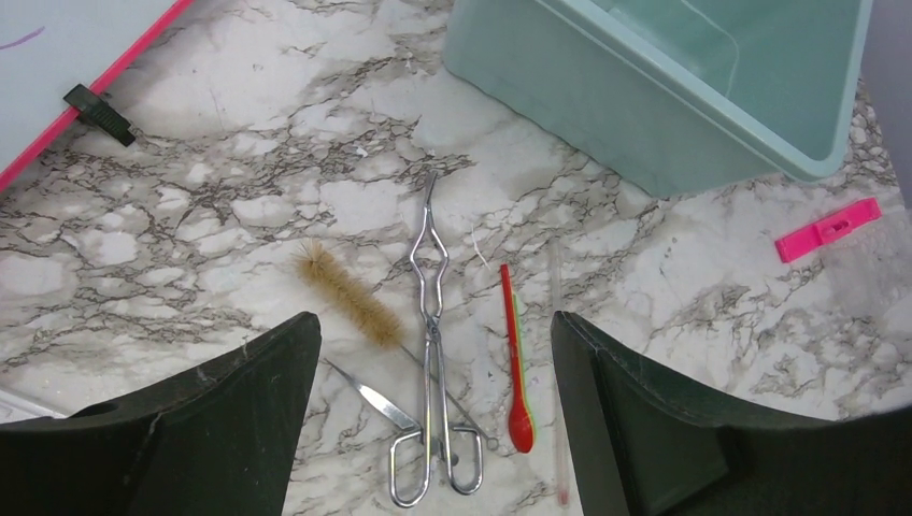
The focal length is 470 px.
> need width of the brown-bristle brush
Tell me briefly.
I'd put it at 0.9 in.
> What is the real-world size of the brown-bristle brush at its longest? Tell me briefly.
It comes to about 3.8 in.
